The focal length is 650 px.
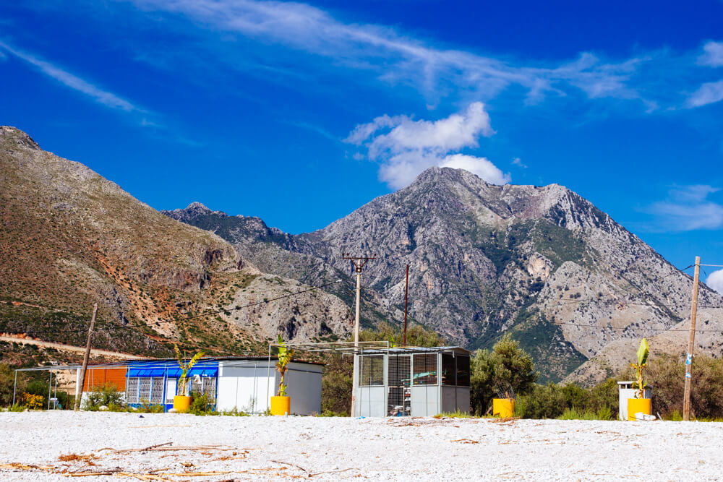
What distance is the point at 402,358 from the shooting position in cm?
2630

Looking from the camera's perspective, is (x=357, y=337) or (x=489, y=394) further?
(x=489, y=394)

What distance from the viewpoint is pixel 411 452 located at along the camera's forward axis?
1157 centimetres

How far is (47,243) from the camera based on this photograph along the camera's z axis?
76.7 meters

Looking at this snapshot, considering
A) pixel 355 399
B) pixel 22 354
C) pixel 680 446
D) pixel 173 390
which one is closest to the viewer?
pixel 680 446

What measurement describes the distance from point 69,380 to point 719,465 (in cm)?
5115

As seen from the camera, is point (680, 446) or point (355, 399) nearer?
point (680, 446)

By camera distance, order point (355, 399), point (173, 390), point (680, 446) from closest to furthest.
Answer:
point (680, 446)
point (355, 399)
point (173, 390)

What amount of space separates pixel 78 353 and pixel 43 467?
53191mm

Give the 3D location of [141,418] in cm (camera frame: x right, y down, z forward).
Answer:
(-720, 580, 2112)

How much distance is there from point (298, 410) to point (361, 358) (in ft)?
16.0

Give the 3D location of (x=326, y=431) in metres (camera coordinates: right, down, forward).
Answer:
(-0.81, 4.42, 15.00)

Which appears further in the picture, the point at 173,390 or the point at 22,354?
the point at 22,354

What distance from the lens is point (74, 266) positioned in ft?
248

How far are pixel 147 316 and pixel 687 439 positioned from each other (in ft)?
241

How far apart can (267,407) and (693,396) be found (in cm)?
2462

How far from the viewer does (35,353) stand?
54.0 m

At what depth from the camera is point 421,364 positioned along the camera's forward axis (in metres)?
25.6

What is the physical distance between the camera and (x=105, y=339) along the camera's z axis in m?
67.2

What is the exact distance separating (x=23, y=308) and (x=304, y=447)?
58034 mm

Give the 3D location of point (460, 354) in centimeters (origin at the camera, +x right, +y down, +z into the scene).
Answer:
(398, 458, 2606)

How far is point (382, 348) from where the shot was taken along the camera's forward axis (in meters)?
26.1

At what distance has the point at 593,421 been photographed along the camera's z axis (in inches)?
631
